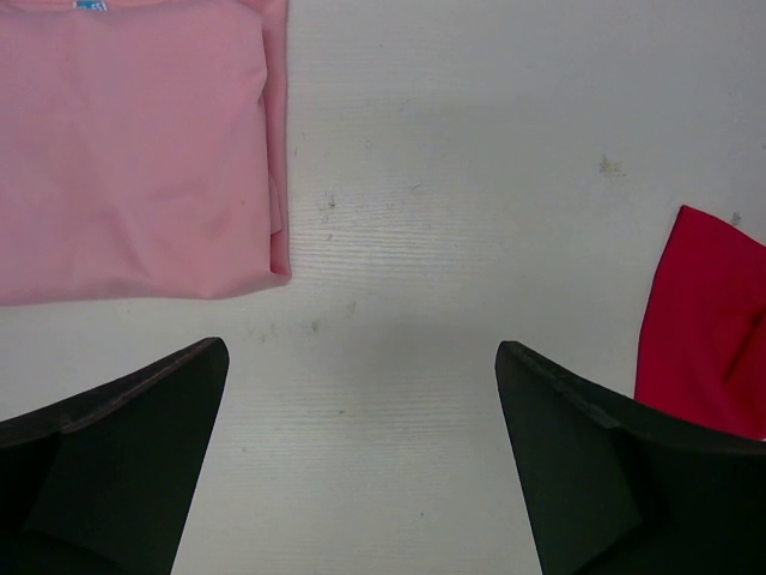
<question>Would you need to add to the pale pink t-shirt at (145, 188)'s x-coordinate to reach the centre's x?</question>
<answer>yes</answer>
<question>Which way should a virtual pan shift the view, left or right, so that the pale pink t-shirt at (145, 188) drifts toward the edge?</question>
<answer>right</answer>
